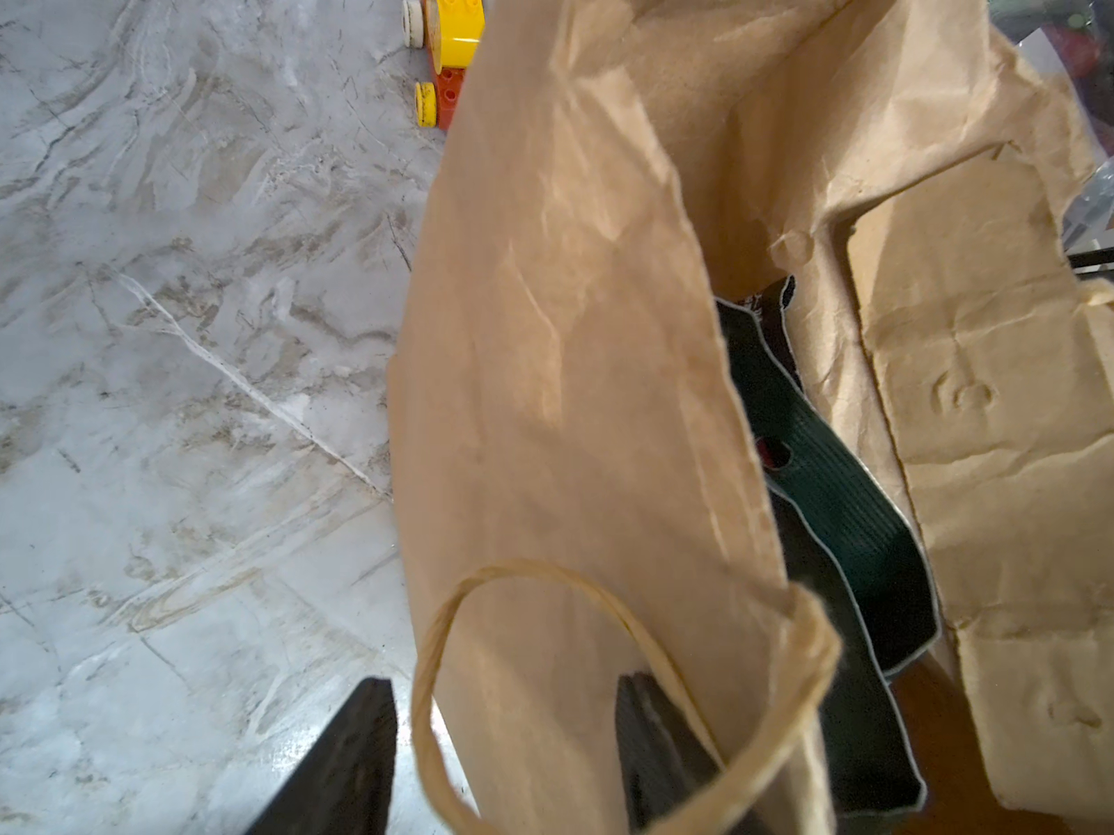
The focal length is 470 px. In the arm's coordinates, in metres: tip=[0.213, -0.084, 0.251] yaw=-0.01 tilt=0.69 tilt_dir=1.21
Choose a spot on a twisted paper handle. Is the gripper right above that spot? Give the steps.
Twisted paper handle: pixel (812, 680)
Going straight down, the gripper lands at: (417, 573)
Error right in the picture: about 0.028 m
Error up in the picture: about 0.014 m, ignoring height (the point only appears below the landing spot because of the viewpoint)
Picture right, in the arm's axes = (cos(yaw), sin(yaw)) = (cos(-0.01), sin(-0.01)) = (1.000, -0.010)
Picture up, in the arm's axes = (-sin(yaw), cos(yaw)) = (0.010, 1.000)
Move = error right * picture right + error up * picture up = 0.028 * (1.000, -0.010) + 0.014 * (0.010, 1.000) = (0.028, 0.014) m
Goal = tip + move = (0.213, -0.084) + (0.028, 0.014) = (0.241, -0.070) m
Length of the move = sqrt(0.028^2 + 0.014^2) = 0.031 m
Lined up (within 0.02 m)? 0.031 >= 0.02, so no
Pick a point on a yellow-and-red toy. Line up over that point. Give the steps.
Yellow-and-red toy: pixel (450, 36)
Going straight down, the gripper lands at: (417, 573)
Error right in the picture: about 0.007 m
Error up in the picture: about 0.333 m
Picture right, in the arm's axes = (cos(yaw), sin(yaw)) = (cos(-0.01), sin(-0.01)) = (1.000, -0.010)
Picture up, in the arm's axes = (-sin(yaw), cos(yaw)) = (0.010, 1.000)
Move = error right * picture right + error up * picture up = 0.007 * (1.000, -0.010) + 0.333 * (0.010, 1.000) = (0.010, 0.333) m
Goal = tip + move = (0.213, -0.084) + (0.010, 0.333) = (0.223, 0.249) m
Length of the move = sqrt(0.010^2 + 0.333^2) = 0.333 m
Lined up already (within 0.02 m)? 0.333 >= 0.02, so no
